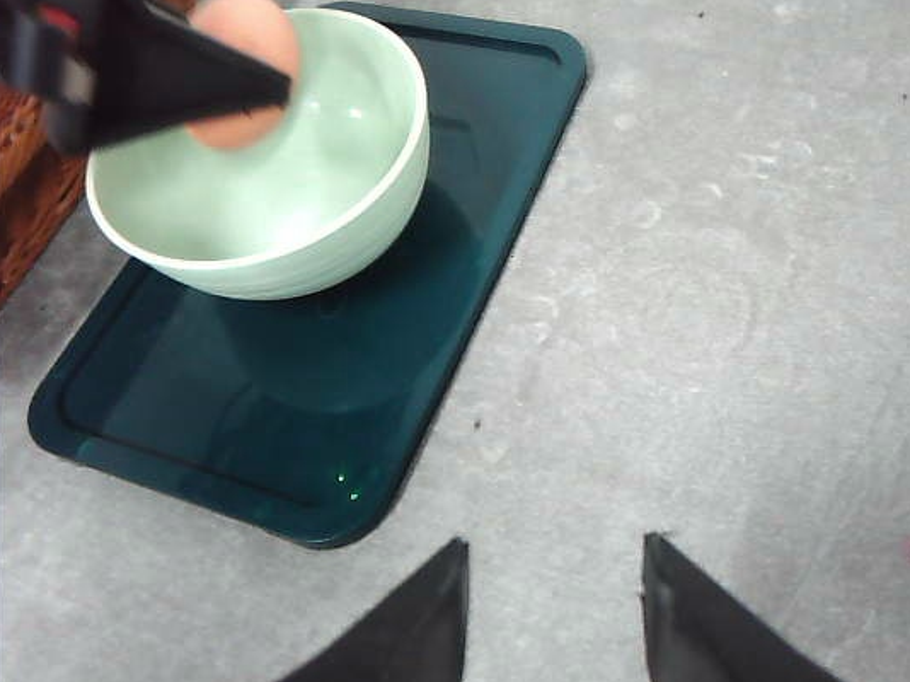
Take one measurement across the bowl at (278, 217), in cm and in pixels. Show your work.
Actual size ≈ 11.9 cm
Edge pixels: (154, 265), (420, 70)
Size in the image = √((420 − 154)² + (265 − 70)²) = 330 px
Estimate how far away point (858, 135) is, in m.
0.335
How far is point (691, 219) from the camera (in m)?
0.325
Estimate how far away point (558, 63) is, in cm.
37.3
